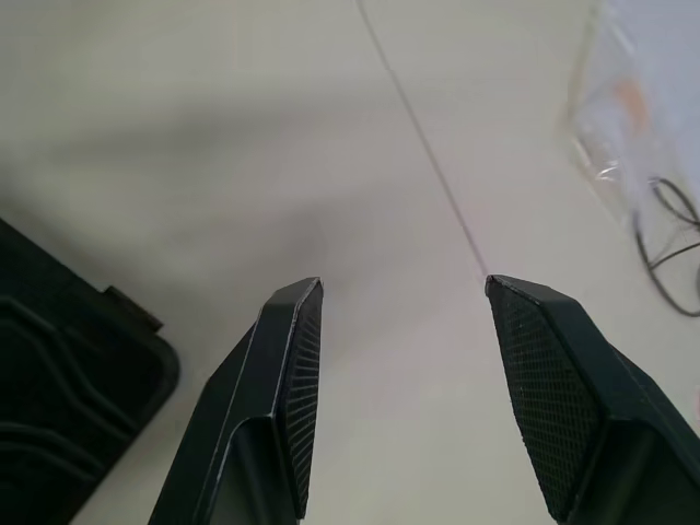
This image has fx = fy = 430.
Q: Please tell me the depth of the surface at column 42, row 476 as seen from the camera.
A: 157 mm
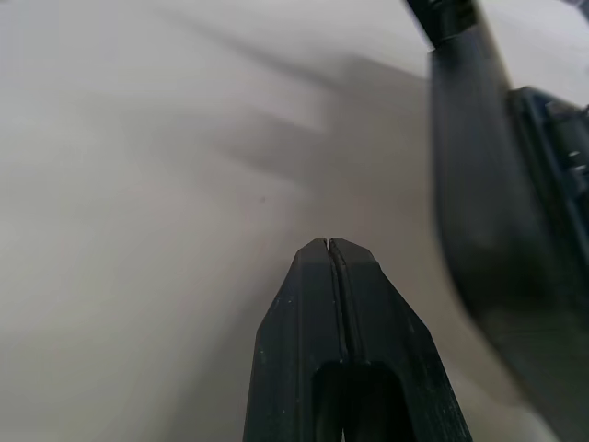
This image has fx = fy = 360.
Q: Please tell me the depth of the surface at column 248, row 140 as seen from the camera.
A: 132 mm
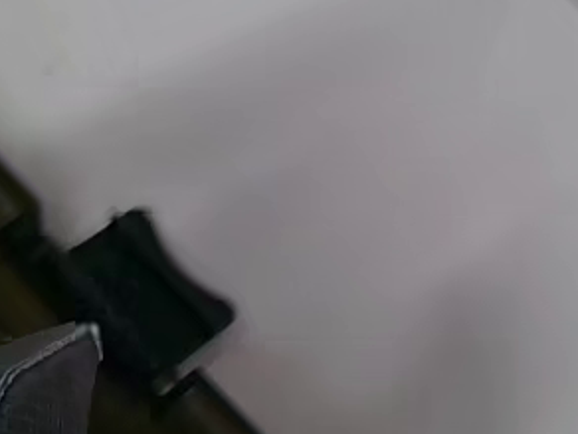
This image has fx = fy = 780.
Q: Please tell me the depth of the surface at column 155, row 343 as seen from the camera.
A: 157 mm
